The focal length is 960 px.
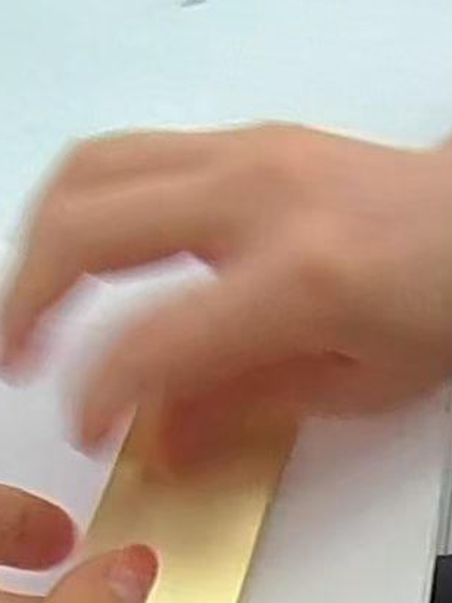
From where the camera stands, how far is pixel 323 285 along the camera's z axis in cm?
19.4

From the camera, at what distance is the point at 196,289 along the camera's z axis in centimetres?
19.7

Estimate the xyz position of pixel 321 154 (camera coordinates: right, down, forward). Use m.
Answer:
(0.022, -0.033, 0.217)

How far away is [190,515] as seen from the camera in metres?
0.235

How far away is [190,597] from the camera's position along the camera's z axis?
227 millimetres

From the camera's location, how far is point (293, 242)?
0.195 m

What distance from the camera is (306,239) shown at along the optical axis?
196 millimetres

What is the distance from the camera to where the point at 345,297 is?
196 millimetres

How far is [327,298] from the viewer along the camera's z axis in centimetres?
19.5

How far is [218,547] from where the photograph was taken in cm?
23.3

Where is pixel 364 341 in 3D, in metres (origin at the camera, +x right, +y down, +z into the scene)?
(0.030, 0.009, 0.203)
